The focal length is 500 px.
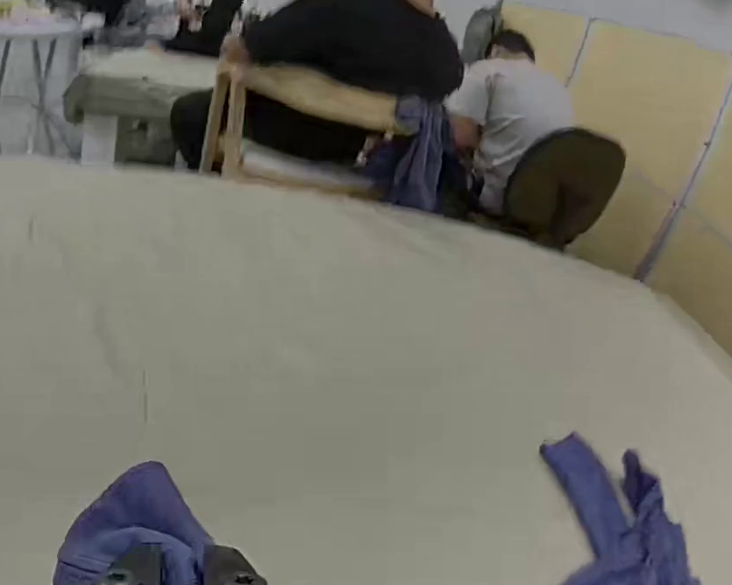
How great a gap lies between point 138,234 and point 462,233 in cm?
69.9

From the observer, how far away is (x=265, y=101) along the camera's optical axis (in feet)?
3.916

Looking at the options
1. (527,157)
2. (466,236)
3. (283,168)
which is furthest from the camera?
(527,157)

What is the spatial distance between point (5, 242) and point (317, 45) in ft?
2.465

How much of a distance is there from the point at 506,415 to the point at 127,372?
1.401ft

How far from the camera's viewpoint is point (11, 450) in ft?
0.959

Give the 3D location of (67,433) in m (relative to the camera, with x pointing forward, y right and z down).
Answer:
(0.330, -0.230, 0.112)

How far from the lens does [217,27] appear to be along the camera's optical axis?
2669 mm

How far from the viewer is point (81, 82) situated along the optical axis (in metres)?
1.576

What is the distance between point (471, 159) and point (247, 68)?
2.802ft

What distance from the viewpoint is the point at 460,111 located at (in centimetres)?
162.8

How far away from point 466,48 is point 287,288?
3105mm

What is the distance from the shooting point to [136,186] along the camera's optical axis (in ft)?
2.516

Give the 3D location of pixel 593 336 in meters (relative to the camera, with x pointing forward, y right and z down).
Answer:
(0.893, 0.431, 0.072)

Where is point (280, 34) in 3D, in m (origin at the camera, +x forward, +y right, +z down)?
(0.961, -0.143, -0.544)

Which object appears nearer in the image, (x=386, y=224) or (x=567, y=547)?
(x=567, y=547)

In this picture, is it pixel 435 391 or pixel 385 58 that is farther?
pixel 385 58

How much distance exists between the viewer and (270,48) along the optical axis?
0.979 m

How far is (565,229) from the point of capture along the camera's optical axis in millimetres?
1596

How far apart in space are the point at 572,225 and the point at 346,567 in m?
1.490

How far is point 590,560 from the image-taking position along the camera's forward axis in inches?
17.14

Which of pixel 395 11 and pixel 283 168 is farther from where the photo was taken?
pixel 283 168

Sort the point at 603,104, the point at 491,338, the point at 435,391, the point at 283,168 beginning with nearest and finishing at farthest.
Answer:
1. the point at 435,391
2. the point at 491,338
3. the point at 283,168
4. the point at 603,104
